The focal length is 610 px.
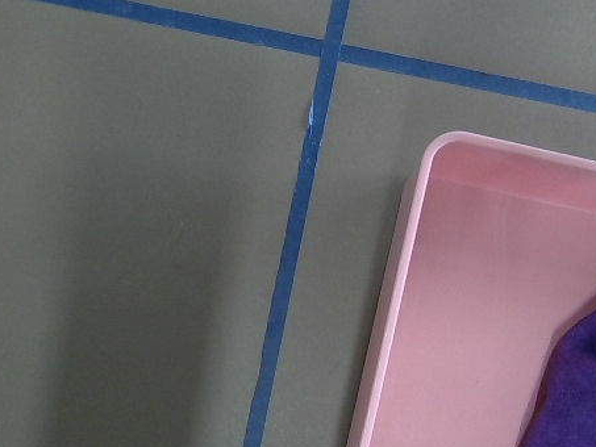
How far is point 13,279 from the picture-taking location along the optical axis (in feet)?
1.15

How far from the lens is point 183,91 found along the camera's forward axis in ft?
1.14

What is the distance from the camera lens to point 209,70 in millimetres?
348

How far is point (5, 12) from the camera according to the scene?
350 millimetres

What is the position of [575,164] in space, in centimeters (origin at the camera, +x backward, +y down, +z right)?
(-24.5, -2.4, 11.3)

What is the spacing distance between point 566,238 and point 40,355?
0.31 meters

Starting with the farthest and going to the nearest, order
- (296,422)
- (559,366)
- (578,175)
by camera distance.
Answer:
(296,422), (559,366), (578,175)

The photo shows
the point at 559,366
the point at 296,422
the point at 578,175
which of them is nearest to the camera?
the point at 578,175

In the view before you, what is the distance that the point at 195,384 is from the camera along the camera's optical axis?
1.156ft

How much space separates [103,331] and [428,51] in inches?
9.64

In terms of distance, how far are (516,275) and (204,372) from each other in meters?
0.19

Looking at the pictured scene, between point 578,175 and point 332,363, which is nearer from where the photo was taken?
point 578,175

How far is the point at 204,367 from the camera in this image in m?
0.35

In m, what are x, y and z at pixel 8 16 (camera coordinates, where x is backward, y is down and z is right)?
(-0.350, -0.117, -0.163)

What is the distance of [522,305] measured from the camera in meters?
0.34

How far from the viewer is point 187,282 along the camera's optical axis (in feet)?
1.15

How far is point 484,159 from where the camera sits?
0.910 feet

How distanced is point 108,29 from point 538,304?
0.29 m

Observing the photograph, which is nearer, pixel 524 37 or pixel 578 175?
pixel 578 175

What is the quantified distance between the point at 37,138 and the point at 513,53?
0.28 m

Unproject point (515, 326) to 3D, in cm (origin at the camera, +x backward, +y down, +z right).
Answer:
(-34.4, 5.9, 12.4)

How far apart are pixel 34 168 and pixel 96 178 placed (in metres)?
0.04
